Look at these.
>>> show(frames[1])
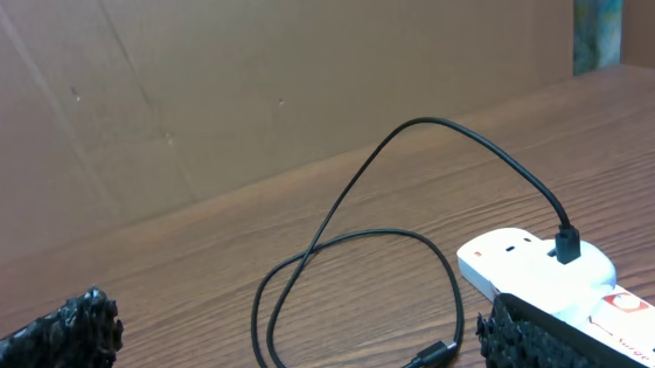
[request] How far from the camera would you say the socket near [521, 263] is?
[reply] 26.6 centimetres
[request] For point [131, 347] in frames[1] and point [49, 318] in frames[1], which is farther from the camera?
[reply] point [131, 347] in frames[1]
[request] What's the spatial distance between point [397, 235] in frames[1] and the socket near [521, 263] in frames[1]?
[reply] 15.8 centimetres
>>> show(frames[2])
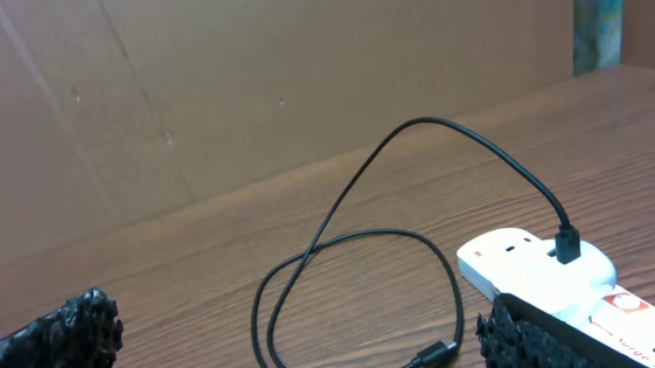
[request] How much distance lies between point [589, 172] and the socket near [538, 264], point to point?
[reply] 21.9 centimetres
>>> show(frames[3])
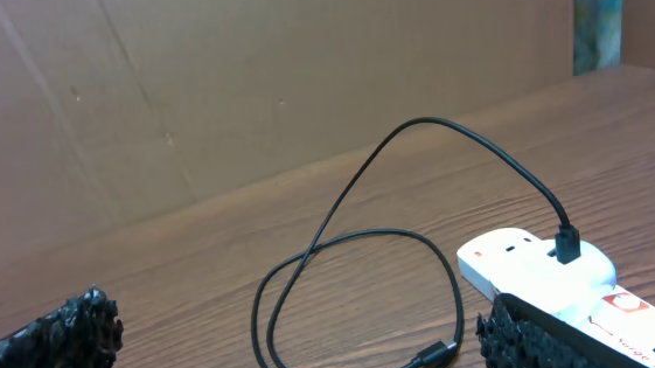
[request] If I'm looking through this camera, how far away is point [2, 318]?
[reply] 49.2 centimetres
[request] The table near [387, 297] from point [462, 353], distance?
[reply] 8.0 centimetres
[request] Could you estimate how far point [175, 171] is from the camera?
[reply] 61.8 centimetres
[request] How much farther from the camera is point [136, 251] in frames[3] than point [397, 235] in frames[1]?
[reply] 13.5 centimetres
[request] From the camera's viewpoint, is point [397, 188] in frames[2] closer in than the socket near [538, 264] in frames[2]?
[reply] no
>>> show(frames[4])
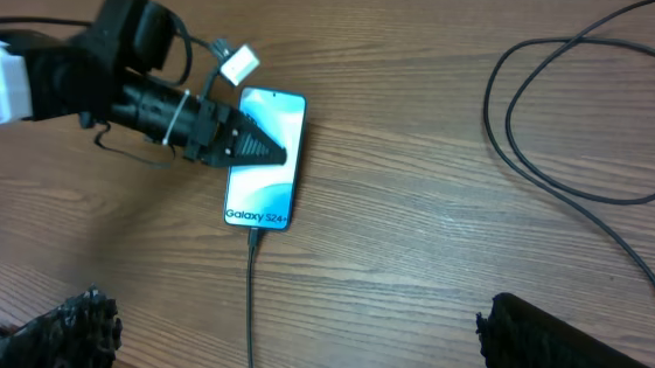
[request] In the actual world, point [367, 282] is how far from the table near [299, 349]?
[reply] 10.4 centimetres
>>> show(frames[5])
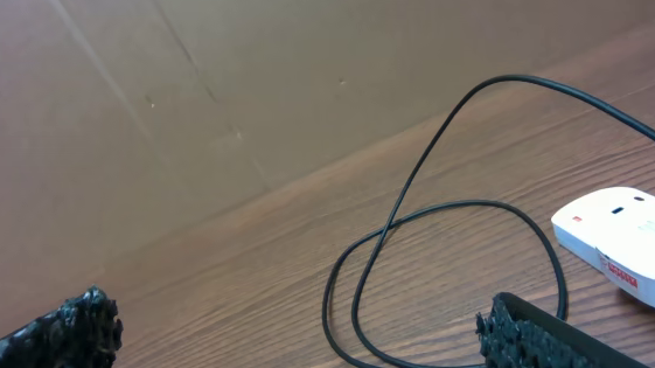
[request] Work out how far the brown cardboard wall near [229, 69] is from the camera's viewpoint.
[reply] 57.9 centimetres
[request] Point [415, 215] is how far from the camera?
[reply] 42.2 centimetres
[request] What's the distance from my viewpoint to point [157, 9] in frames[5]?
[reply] 53.9 centimetres
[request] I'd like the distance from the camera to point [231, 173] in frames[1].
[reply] 63.2 centimetres
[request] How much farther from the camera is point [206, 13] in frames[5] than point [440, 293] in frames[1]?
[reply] 21.4 centimetres
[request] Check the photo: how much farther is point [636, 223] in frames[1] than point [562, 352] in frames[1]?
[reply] 26.4 centimetres
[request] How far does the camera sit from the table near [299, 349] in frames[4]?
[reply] 41.7 centimetres
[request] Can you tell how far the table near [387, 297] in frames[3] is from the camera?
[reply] 34.1 centimetres
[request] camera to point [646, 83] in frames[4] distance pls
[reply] 41.5 centimetres
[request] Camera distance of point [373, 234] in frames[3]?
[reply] 42.6 centimetres
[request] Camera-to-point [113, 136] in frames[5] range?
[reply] 62.6 centimetres
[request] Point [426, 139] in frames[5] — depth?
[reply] 55.9 centimetres
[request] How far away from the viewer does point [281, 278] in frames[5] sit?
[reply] 43.8 centimetres
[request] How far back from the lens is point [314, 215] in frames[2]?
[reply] 49.5 centimetres
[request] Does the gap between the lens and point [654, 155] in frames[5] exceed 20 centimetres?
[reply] yes
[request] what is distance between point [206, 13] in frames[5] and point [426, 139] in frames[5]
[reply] 37.5 centimetres
